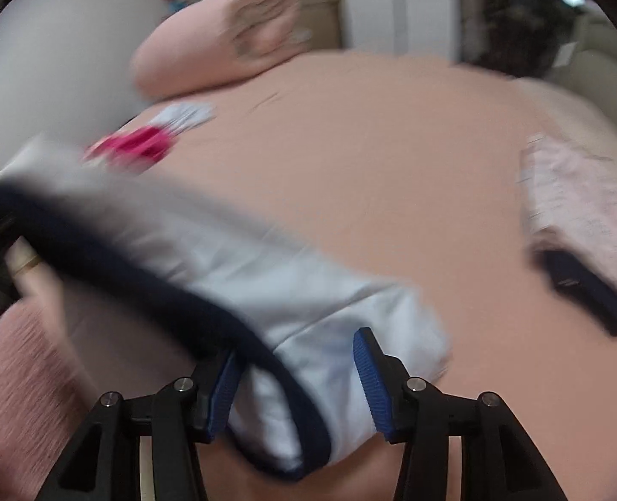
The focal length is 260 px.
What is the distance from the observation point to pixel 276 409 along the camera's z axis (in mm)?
103

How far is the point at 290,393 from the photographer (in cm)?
10.5

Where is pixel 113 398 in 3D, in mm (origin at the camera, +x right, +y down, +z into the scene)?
(-60, 45, 55)

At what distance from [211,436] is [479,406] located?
0.080 metres

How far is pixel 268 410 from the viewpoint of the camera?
4.05 inches

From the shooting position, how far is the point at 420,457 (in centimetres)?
4.2

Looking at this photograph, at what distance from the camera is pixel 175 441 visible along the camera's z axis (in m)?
0.045

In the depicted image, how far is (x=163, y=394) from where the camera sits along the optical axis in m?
0.061

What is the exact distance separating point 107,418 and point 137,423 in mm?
10

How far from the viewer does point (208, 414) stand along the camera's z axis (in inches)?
2.37

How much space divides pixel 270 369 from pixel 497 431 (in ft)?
0.306

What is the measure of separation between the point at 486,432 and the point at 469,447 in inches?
0.40

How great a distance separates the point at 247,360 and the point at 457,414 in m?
0.087

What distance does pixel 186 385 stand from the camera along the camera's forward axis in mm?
68

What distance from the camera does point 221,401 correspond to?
0.236ft

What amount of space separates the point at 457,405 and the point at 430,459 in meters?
0.029

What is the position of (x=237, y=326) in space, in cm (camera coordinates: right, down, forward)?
(-3.1, 3.3, 10.7)

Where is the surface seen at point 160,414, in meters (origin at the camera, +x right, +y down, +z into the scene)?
(-0.040, 0.044, 0.053)
